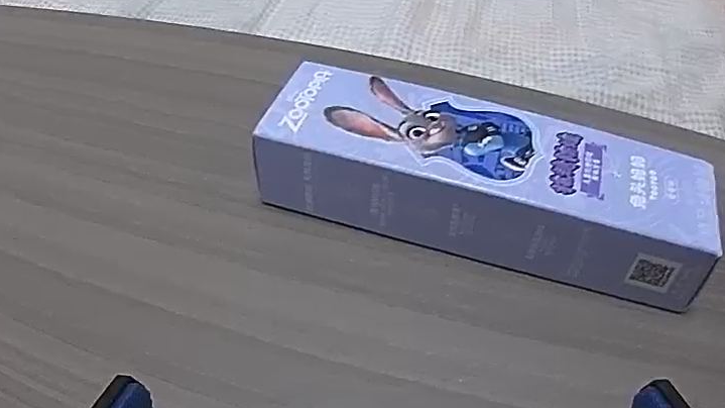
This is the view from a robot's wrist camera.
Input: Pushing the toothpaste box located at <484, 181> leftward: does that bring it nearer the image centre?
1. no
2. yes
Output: 2.
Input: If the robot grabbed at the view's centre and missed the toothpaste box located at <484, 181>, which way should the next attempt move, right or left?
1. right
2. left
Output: 1.
